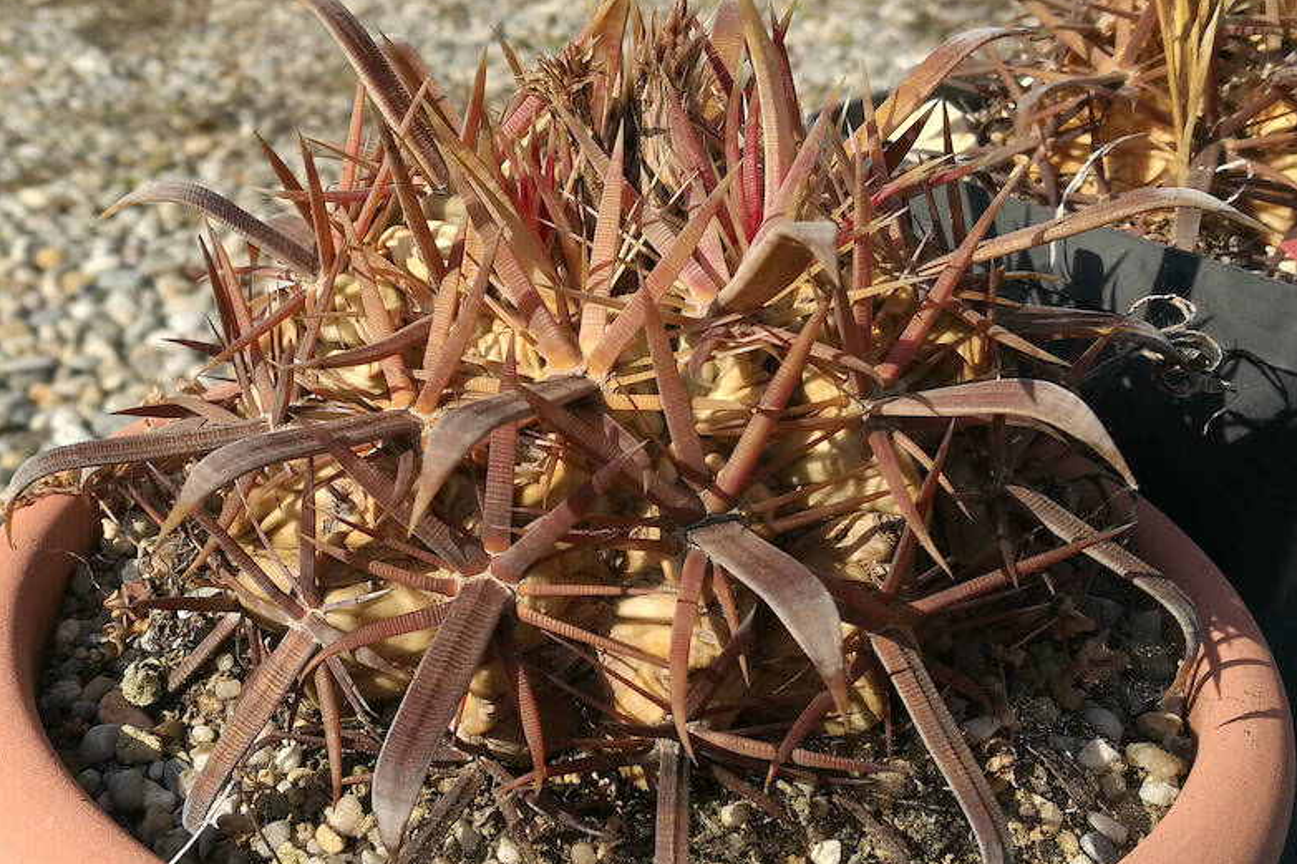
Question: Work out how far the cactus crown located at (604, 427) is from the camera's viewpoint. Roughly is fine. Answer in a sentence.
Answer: The depth of the cactus crown located at (604, 427) is 277 mm.

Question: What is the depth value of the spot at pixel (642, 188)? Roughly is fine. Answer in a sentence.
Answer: The range from the camera to the spot at pixel (642, 188) is 303 mm.

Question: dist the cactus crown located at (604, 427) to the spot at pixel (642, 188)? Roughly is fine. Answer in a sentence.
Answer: Measured point to point, the cactus crown located at (604, 427) and the spot at pixel (642, 188) are 42 mm apart.

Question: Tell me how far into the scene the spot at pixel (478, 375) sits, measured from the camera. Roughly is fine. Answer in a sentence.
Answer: The spot at pixel (478, 375) has a depth from the camera of 293 mm.

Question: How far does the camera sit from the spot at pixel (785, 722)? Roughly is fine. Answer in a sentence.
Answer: Measured from the camera, the spot at pixel (785, 722) is 303 mm away.

